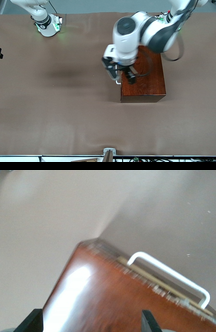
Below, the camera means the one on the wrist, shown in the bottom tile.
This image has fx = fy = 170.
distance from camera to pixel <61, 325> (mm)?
288 millimetres
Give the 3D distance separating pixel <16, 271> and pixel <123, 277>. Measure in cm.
40.6 centimetres
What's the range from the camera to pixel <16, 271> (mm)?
519 millimetres
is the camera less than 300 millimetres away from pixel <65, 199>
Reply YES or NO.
NO
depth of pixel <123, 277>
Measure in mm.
266 millimetres
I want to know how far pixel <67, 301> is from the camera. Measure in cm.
28.1 centimetres
